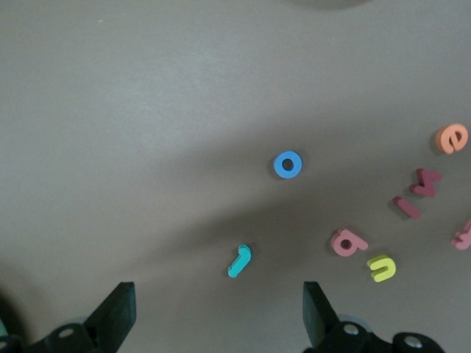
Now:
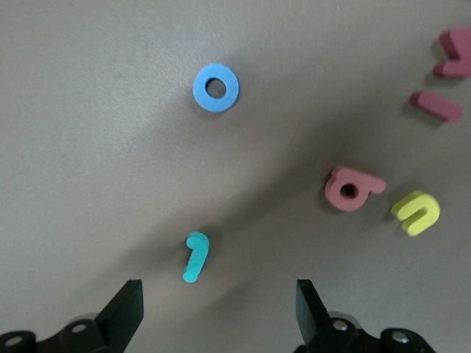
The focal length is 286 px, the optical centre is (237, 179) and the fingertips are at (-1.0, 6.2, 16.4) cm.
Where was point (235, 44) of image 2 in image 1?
[305, 143]
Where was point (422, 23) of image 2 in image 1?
[409, 161]
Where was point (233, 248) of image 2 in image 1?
[265, 261]
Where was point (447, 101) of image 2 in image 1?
[413, 206]
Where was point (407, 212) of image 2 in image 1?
[376, 266]
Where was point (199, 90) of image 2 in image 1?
[278, 163]
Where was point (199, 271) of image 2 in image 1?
[240, 271]
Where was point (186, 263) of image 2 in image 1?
[232, 263]
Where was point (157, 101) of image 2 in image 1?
[251, 162]
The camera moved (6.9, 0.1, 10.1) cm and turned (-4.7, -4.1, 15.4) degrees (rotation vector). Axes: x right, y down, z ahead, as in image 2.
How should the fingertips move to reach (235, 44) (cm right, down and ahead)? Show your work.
Same point in image 1: (305, 143)
Lens distortion: small
Corrected for the turn = (305, 143) rotated by (4.7, 4.1, -15.4) degrees = (312, 98)
Shift in x = 312 - 235 = 77 px
Pixels from centre = 312 - 237 = 75 px
Depth = (focal length * move right - pixels from centre * move ahead) / shift = (286 * 6.9 - 75 * 10.1) / 77 = (1973.4 - 757.5) / 77 = 1215.9 / 77 = 15.8 cm
Right of the camera = (x - centre x) * depth / focal length = (235 - 237) * 15.8 / 286 = -0.1 cm
Down from the camera = (y - centre y) * depth / focal length = (44 - 179) * 15.8 / 286 = -7.5 cm
From the fingertips = (right, down, depth) - fingertips = (-0.1, -7.5, 15.8) - (-1.0, 6.2, 16.4) = (0.9, -13.7, -0.6) cm
Between the fingers? no
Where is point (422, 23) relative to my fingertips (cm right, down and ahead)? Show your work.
Same point in image 1: (409, 161)
Lens distortion: small
Corrected for the turn = (409, 161) rotated by (4.7, 4.1, -15.4) degrees = (426, 85)
Shift in y = 85 - 23 = 62 px
Pixels from centre = 85 - 179 = -94 px
Depth = (focal length * move down - pixels from centre * move ahead) / shift = (286 * 0.1 - (-94) * 10.1) / 62 = (28.6 - (-949.4)) / 62 = 978 / 62 = 15.8 cm
Right of the camera = (x - centre x) * depth / focal length = (422 - 237) * 15.8 / 286 = 10.2 cm
Down from the camera = (y - centre y) * depth / focal length = (23 - 179) * 15.8 / 286 = -8.6 cm
From the fingertips = (right, down, depth) - fingertips = (10.2, -8.6, 15.8) - (-1.0, 6.2, 16.4) = (11.2, -14.8, -0.6) cm
Between the fingers? no
